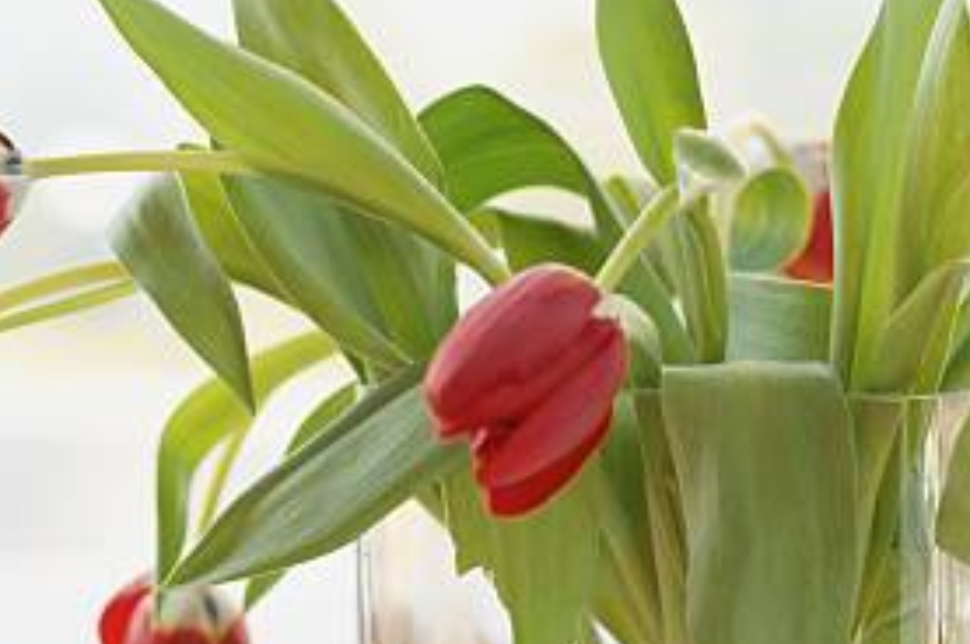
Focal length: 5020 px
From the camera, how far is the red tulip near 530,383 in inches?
I'd estimate 41.9 inches.
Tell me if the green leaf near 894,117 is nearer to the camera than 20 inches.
no
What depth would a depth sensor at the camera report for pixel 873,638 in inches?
45.3 inches.
